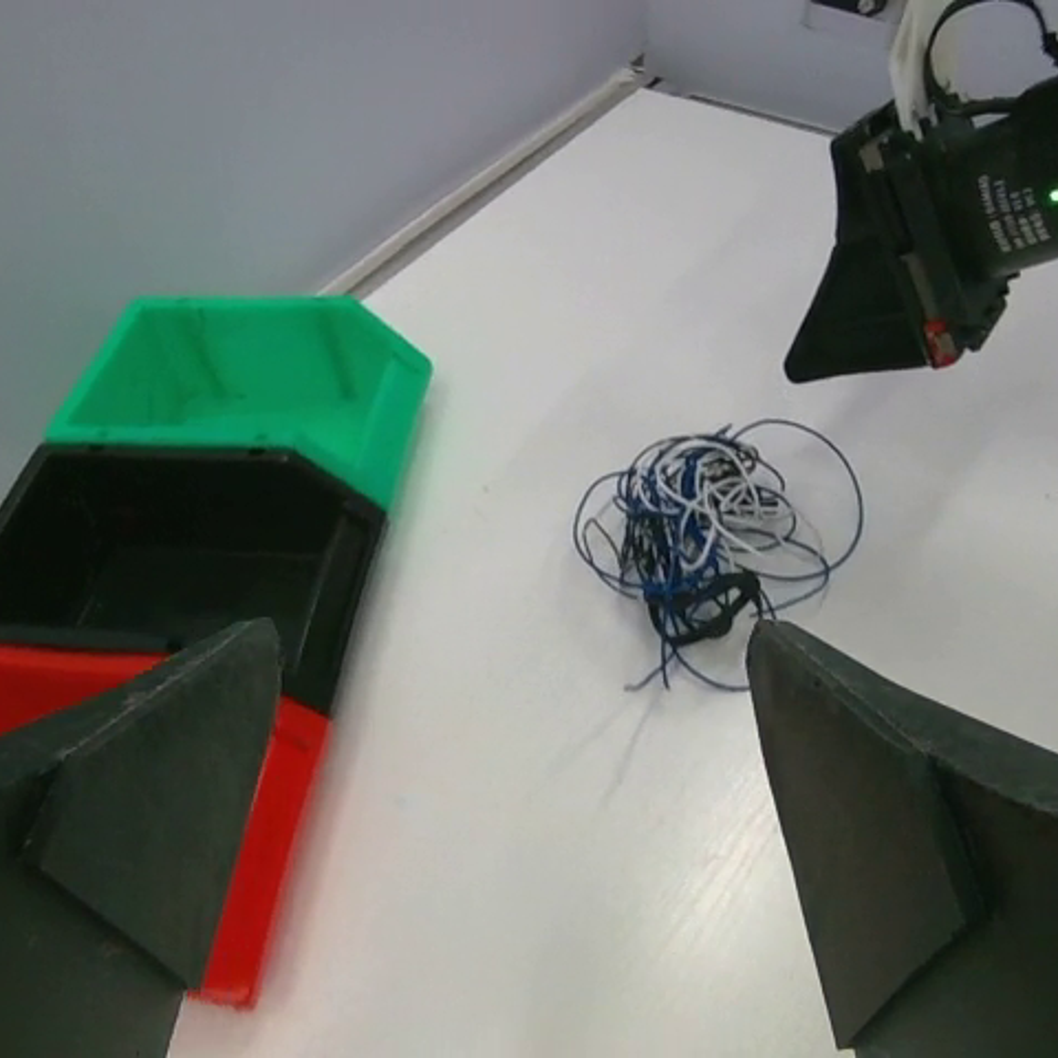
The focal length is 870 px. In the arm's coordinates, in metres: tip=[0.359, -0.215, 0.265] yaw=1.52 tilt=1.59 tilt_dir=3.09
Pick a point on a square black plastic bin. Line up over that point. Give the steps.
Square black plastic bin: pixel (115, 549)
Spot straight below the gripper: (607, 985)
Gap right in the picture ≈ -0.272 m
Gap up in the picture ≈ 0.230 m
Picture right, in the arm's axes = (cos(yaw), sin(yaw)) = (cos(1.52), sin(1.52)) = (0.051, 0.999)
Picture up, in the arm's axes = (-sin(yaw), cos(yaw)) = (-0.999, 0.051)
Move = gap right × picture right + gap up × picture up = -0.272 × (0.051, 0.999) + 0.230 × (-0.999, 0.051) = (-0.244, -0.260) m
New position = tip + move = (0.359, -0.215) + (-0.244, -0.260) = (0.115, -0.475) m
Length of the move = √((-0.244)² + (-0.260)²) = 0.357 m
Already lined up (within 0.02 m)? 0.357 ≥ 0.02, so no
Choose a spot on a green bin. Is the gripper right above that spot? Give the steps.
Green bin: pixel (311, 375)
Spot straight below the gripper: (607, 985)
Gap right in the picture ≈ -0.168 m
Gap up in the picture ≈ 0.344 m
Picture right, in the arm's axes = (cos(yaw), sin(yaw)) = (cos(1.52), sin(1.52)) = (0.051, 0.999)
Picture up, in the arm's axes = (-sin(yaw), cos(yaw)) = (-0.999, 0.051)
Move = gap right × picture right + gap up × picture up = -0.168 × (0.051, 0.999) + 0.344 × (-0.999, 0.051) = (-0.352, -0.150) m
New position = tip + move = (0.359, -0.215) + (-0.352, -0.150) = (0.007, -0.365) m
Length of the move = √((-0.352)² + (-0.150)²) = 0.383 m
Lined up (within 0.02 m)? 0.383 ≥ 0.02, so no
